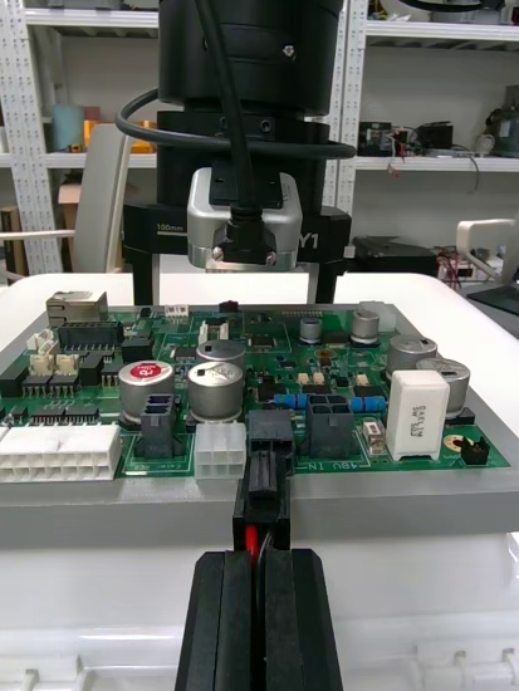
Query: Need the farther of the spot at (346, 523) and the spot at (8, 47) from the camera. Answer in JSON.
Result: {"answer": "spot at (8, 47)"}
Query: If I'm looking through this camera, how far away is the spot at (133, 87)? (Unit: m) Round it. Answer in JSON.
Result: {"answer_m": 2.6}
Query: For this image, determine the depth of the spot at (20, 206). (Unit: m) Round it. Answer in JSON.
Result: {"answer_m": 2.3}
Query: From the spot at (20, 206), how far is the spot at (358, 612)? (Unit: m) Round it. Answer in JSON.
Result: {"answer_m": 2.6}
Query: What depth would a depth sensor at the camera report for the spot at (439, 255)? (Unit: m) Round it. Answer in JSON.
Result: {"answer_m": 2.7}
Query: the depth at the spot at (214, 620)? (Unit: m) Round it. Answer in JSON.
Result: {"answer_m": 0.1}
